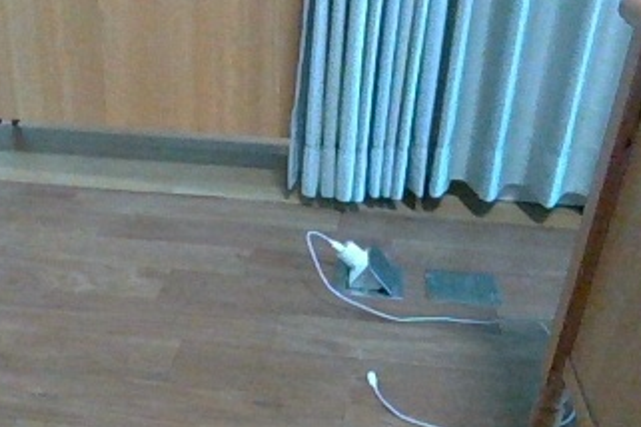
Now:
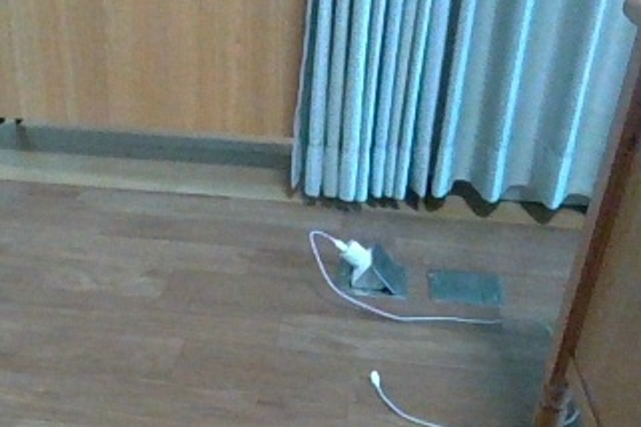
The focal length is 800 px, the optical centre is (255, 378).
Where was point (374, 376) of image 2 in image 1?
[371, 376]
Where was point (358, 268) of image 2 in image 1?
[355, 269]
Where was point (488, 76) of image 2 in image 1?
[484, 77]
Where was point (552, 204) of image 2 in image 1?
[548, 203]
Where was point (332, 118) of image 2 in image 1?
[329, 119]
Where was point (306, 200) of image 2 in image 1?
[303, 201]
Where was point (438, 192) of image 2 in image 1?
[435, 192]
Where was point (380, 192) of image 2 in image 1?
[377, 192]
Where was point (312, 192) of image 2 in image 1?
[309, 193]
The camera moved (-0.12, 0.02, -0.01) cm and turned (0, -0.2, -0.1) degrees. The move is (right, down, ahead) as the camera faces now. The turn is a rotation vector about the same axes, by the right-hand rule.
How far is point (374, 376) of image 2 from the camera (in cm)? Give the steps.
In image 1: (371, 376)
Lens distortion: small
Without the rotation = (371, 376) rotated by (0, 0.2, 0.1) degrees = (374, 376)
Shift in x = 374 - 374 = 0 px, too small to triangulate
Depth by eye ≈ 115.9 cm
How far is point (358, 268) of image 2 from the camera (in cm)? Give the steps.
In image 1: (355, 269)
Lens distortion: small
Without the rotation = (355, 269) rotated by (0, 0.2, 0.1) degrees = (358, 269)
Shift in y = 269 - 268 = 1 px, too small to triangulate
Depth by eye ≈ 142.0 cm
